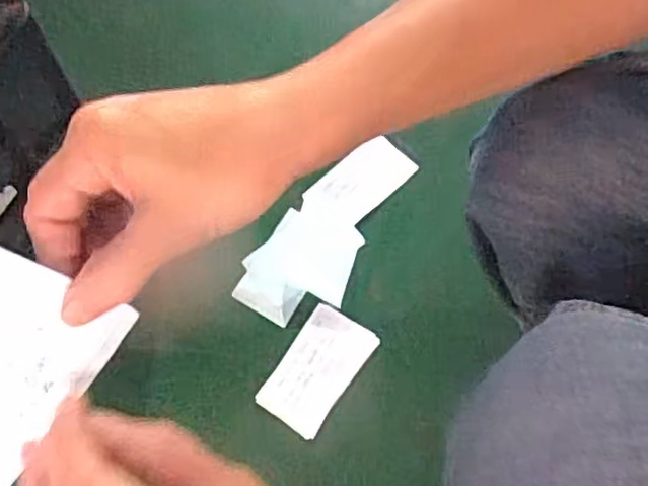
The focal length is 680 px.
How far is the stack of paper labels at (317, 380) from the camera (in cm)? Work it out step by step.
Endpoints: (351, 319), (281, 422)
Real size ≈ 11.1 cm
Apparent size = √((351 - 281)² + (422 - 319)²) = 125 px
Distance = focal length × real size / apparent size = 680 × 11.1 / 125 = 60.4 cm
